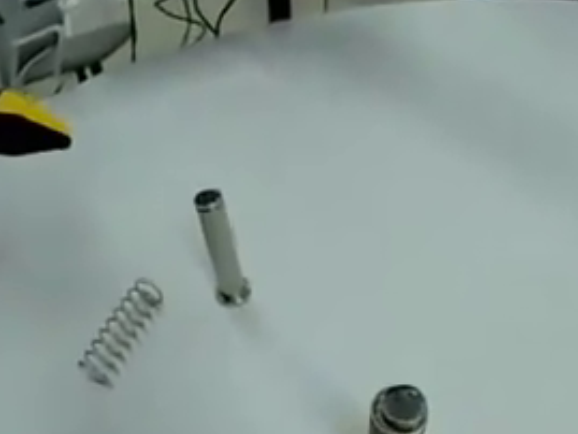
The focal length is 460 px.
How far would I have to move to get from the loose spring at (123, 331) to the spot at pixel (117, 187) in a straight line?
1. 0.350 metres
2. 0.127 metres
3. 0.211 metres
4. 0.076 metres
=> 2.
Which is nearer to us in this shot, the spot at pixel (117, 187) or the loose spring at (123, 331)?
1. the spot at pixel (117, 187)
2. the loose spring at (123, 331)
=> 2.
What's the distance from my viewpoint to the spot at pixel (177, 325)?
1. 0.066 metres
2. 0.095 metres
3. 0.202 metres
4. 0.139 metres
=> 3.
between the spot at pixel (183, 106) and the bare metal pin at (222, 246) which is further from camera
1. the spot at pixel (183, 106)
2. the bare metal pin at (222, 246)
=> 1.
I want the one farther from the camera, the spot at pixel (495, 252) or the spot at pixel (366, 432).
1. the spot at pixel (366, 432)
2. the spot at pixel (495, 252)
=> 2.
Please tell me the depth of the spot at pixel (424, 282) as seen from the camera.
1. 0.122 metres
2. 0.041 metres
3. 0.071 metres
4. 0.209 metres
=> 4.
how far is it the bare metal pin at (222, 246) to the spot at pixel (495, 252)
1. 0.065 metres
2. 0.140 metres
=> 2.
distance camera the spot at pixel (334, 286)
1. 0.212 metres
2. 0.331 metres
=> 1.
